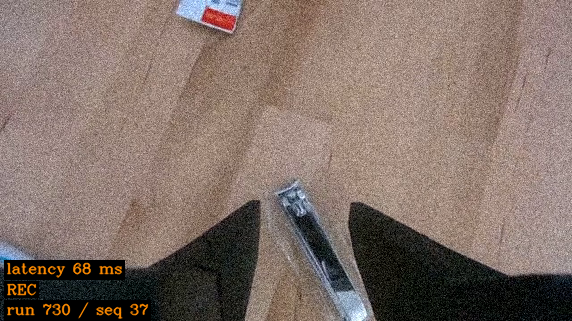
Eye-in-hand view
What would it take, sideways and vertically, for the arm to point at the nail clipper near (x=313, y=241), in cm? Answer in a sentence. Relative to where the gripper currently aims, the nail clipper near (x=313, y=241) lies 0.4 centimeters to the right and 3.3 centimeters down.
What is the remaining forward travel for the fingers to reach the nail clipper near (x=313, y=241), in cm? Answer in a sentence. The along-axis distance from the fingertips to the nail clipper near (x=313, y=241) works out to 2.7 centimeters.
